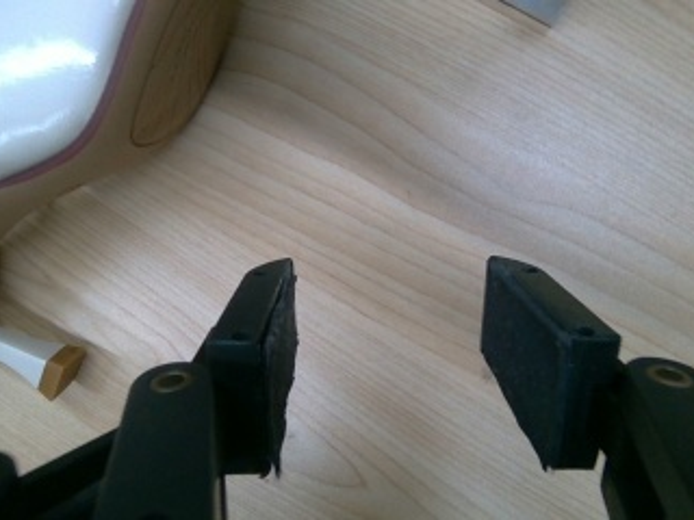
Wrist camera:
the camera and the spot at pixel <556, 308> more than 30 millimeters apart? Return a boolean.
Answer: true
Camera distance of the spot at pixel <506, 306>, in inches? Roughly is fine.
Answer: It's roughly 4 inches from the lens.
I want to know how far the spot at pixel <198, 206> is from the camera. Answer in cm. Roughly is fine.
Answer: Around 18 centimeters.
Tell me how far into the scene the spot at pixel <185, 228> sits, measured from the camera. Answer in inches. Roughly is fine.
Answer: The depth is 7 inches.
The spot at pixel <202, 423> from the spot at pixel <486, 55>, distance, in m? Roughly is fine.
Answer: Somewhere around 0.17 meters.
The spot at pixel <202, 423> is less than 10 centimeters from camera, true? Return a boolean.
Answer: true
